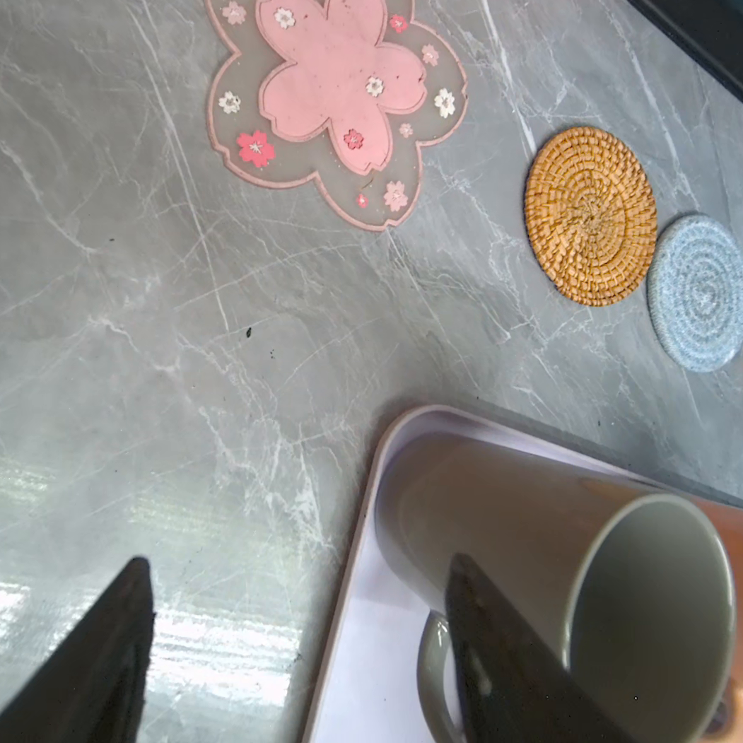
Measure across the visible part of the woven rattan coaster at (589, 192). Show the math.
Actual span ~ 10.8 cm
Edges: (590, 127), (590, 305)
Span in pixels = 305 - 127 = 178 px
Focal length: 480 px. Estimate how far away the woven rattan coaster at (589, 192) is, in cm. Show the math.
Distance = focal length * actual span / span in pixels = 480 * 10.8 / 178 = 29.1 cm
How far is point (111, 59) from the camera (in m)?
0.214
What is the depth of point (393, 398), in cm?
25.5
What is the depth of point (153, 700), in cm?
20.8
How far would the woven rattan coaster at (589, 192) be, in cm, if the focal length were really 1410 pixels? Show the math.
Distance = focal length * actual span / span in pixels = 1410 * 10.8 / 178 = 85.6 cm
